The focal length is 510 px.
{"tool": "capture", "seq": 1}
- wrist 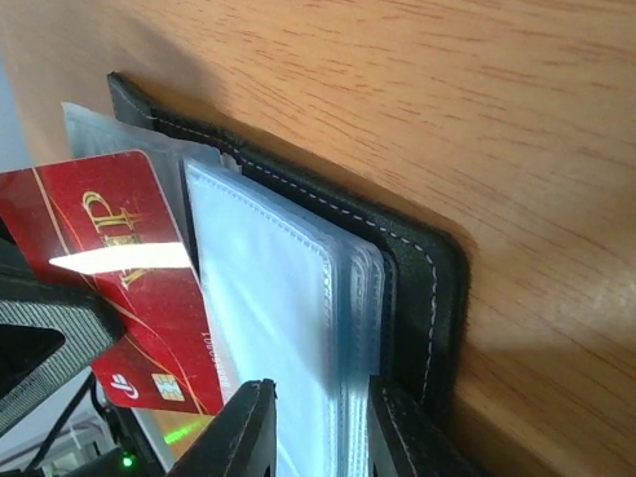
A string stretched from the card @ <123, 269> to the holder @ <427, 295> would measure 9 centimeters.
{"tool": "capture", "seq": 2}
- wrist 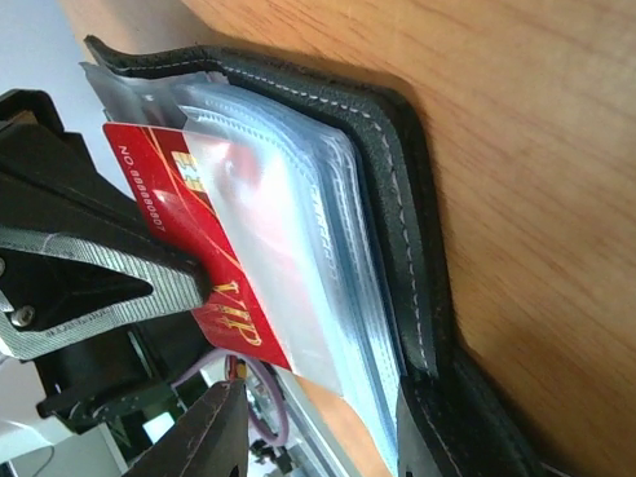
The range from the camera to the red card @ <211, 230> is 13 centimeters.
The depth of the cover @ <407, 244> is 7 centimeters.
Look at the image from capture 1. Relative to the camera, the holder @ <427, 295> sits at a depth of 8 centimeters.
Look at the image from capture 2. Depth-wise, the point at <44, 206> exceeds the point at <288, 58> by 6 centimeters.
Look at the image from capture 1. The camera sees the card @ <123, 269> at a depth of 14 centimeters.
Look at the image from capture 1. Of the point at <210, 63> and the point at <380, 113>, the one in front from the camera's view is the point at <380, 113>.
